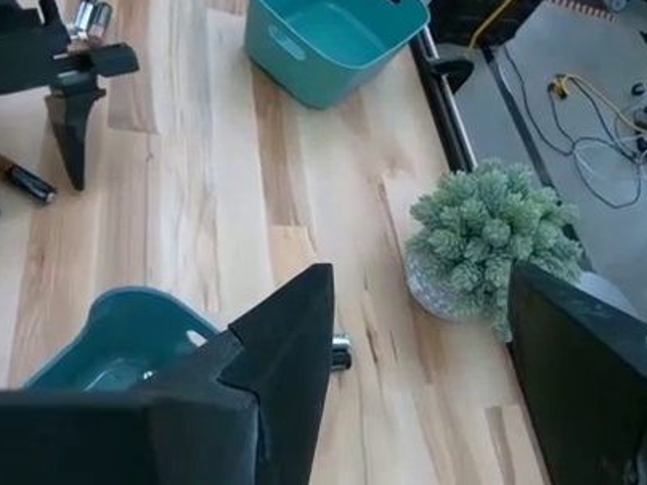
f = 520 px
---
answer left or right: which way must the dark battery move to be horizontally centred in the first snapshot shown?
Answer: right
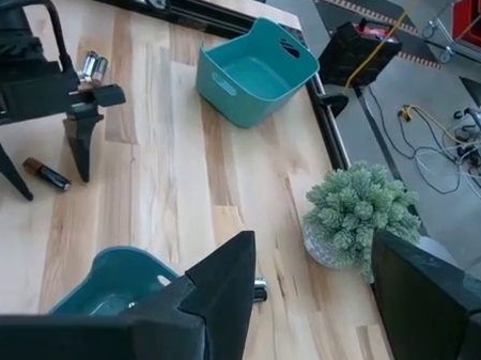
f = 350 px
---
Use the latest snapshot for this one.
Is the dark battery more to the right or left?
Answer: left
